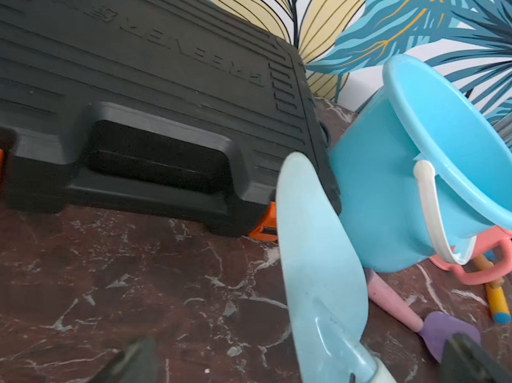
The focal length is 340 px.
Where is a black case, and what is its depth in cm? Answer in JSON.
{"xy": [25, 47], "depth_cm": 24.0}
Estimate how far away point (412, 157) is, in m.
0.315
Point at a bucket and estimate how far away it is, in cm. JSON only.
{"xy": [432, 183], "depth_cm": 28.4}
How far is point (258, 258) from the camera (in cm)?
34.6
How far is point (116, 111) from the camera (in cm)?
25.5
